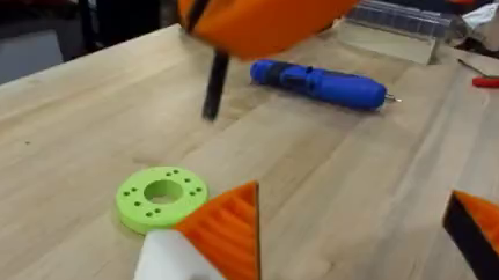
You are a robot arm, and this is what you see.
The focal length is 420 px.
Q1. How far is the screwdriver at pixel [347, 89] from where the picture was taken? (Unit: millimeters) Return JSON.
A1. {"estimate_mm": 605}

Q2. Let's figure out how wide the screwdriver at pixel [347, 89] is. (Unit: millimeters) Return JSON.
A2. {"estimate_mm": 42}

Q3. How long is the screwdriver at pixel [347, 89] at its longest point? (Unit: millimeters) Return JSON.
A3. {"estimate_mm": 236}

